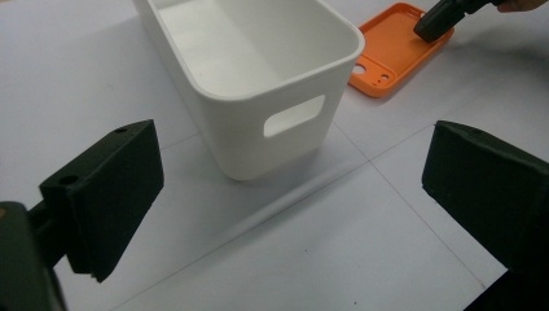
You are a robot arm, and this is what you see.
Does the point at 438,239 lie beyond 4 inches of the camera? Yep.
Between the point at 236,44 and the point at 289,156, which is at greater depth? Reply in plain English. The more distant is the point at 236,44.
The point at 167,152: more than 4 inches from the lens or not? Yep.
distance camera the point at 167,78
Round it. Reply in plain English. That's 11 inches.
